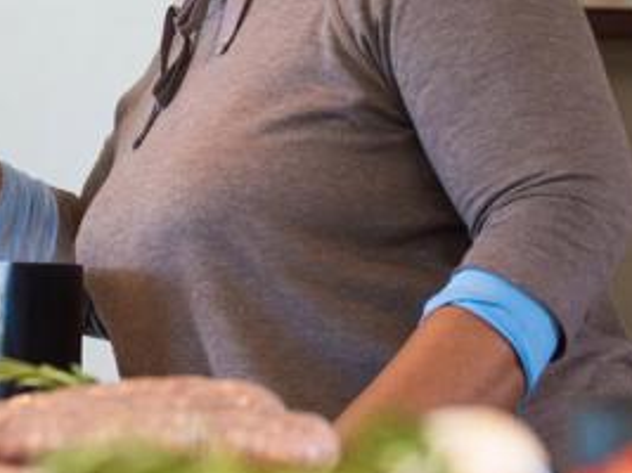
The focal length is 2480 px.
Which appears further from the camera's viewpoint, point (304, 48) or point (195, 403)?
point (304, 48)

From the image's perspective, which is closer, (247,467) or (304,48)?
(247,467)

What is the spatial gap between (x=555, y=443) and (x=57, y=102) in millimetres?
1510

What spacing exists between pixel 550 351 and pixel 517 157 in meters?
0.12

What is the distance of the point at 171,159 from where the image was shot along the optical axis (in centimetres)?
166

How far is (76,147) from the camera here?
301cm

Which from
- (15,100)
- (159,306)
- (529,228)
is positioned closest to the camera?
(529,228)

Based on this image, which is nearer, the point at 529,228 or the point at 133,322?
the point at 529,228

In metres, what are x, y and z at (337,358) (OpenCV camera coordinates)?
(0.01, 0.08, 1.63)

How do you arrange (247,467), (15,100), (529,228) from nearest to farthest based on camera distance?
(247,467) < (529,228) < (15,100)

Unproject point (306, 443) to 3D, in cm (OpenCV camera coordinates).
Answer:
(0, 7, 87)

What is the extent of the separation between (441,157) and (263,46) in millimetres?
196

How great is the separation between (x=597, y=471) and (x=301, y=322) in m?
1.06

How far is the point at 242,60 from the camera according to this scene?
167 centimetres

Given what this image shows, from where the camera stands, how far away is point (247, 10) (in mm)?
1703

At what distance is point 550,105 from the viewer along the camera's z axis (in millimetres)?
1464

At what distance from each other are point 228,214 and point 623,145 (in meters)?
0.28

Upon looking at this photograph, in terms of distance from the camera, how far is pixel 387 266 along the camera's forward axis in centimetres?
163

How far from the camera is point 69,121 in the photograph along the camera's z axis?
3.01 m

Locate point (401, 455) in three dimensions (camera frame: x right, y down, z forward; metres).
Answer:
(0.02, 0.05, 0.57)

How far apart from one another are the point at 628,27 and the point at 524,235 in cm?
254

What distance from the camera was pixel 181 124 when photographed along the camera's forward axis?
1686 mm

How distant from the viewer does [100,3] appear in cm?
302
